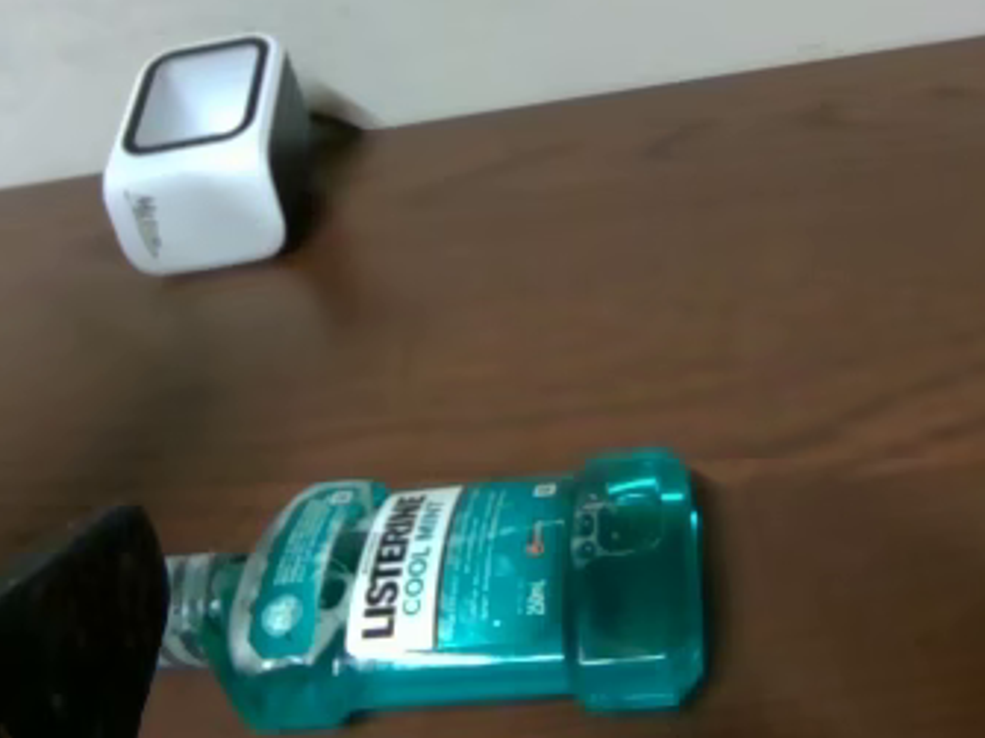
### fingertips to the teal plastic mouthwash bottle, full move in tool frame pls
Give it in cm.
left: 3.5 centimetres, down: 11.9 centimetres, forward: 11.7 centimetres

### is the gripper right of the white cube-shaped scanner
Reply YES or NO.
YES

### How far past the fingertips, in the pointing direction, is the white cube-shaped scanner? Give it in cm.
36.8 centimetres

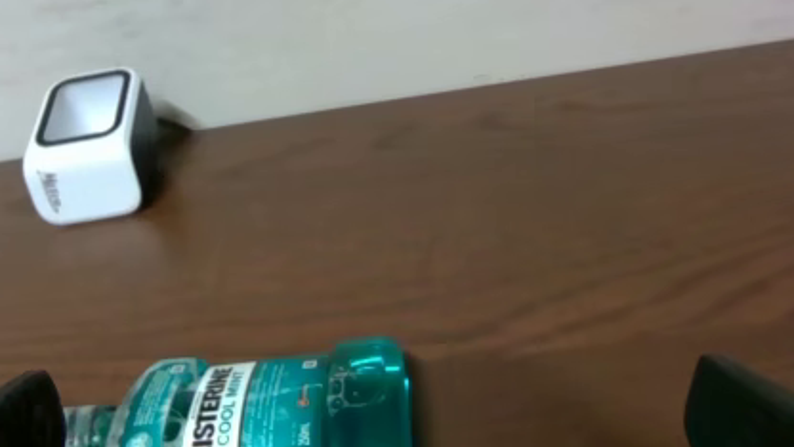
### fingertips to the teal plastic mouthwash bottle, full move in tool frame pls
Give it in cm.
left: 3.4 centimetres, down: 11.9 centimetres, forward: 11.7 centimetres

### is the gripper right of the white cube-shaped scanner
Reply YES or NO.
YES

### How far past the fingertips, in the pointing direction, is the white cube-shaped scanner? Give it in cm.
36.9 centimetres

